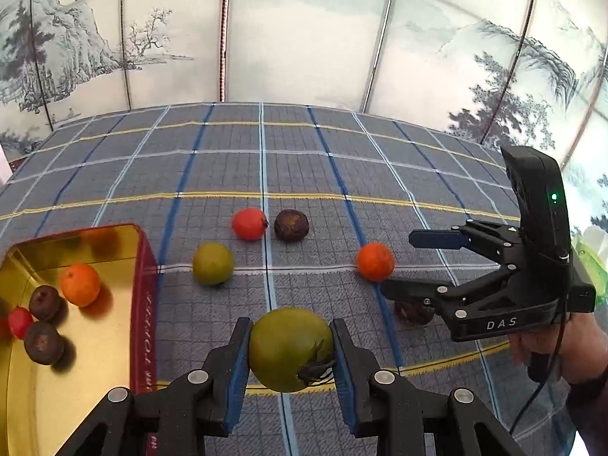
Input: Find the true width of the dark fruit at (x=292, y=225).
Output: 3.5cm
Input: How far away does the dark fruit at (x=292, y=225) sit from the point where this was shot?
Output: 26.7cm
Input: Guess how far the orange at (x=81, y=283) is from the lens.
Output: 18.4cm
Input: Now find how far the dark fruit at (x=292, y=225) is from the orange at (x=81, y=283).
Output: 20.8cm
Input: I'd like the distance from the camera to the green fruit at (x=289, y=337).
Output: 9.9cm
